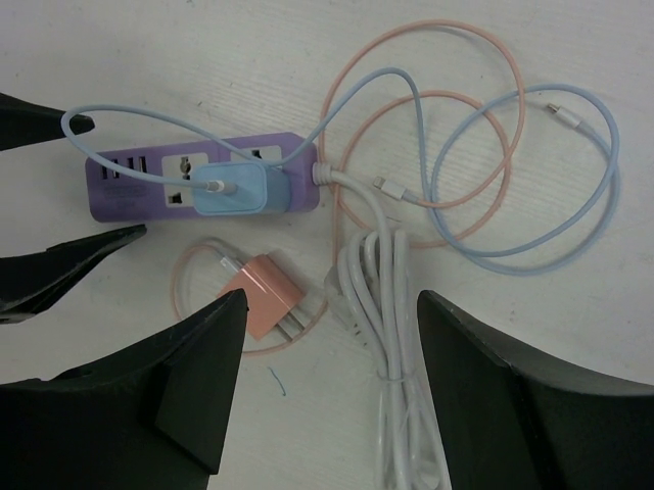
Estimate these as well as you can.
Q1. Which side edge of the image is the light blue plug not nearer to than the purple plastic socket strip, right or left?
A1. left

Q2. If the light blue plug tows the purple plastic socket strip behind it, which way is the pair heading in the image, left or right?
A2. right

